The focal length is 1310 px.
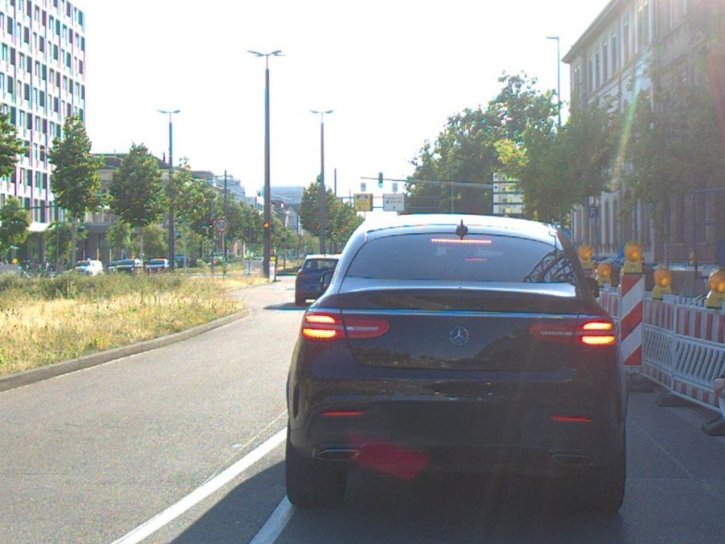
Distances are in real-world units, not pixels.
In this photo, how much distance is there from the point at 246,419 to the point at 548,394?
17.6ft

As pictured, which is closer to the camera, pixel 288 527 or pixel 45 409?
pixel 288 527

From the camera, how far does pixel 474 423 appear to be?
6.91m

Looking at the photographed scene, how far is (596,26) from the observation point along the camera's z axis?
62039mm

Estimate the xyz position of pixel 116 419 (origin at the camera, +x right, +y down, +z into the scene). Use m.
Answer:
(-2.16, 1.25, 11.88)

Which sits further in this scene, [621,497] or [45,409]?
[45,409]

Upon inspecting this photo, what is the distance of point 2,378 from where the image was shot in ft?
46.9

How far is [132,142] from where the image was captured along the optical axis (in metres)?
51.2

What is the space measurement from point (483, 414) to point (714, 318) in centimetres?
594

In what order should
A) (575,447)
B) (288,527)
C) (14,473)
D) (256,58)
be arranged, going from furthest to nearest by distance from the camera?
(256,58) → (14,473) → (288,527) → (575,447)

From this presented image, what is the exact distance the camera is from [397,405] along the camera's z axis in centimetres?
696

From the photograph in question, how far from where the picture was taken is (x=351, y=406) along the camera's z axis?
23.1ft

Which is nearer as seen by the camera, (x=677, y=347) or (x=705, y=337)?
(x=705, y=337)

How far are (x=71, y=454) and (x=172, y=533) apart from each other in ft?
9.87

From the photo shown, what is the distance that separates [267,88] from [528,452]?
224 ft

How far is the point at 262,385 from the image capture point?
15.0 metres

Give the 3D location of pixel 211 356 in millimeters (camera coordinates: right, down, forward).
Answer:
(-2147, 1154, 18990)

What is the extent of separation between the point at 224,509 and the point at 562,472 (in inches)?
79.6

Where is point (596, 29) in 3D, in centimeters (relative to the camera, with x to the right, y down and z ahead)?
(1143, -1129, 6289)

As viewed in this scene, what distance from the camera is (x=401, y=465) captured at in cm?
785

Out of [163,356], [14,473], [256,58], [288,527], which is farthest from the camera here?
[256,58]

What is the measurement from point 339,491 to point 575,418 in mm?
1364

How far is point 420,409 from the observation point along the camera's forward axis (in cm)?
682
